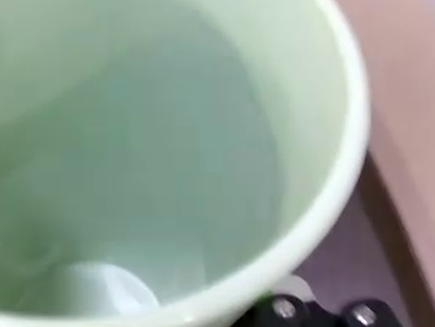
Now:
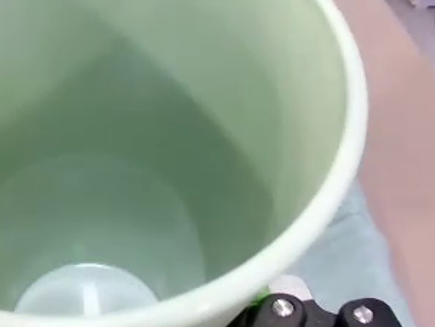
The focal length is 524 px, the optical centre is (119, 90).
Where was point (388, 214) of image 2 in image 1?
[423, 191]
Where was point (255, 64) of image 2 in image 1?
moved
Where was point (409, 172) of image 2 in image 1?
out of view
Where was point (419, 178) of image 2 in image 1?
out of view
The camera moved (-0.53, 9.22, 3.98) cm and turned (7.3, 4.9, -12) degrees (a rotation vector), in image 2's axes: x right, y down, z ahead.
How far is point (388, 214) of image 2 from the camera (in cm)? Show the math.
Match in image 1: (423, 191)
Lens distortion: too large to triangulate
Estimated depth ≈ 35.8 cm
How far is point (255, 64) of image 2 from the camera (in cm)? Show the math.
Match in image 1: it moved, so can't triangulate
Estimated depth ≈ 11.5 cm
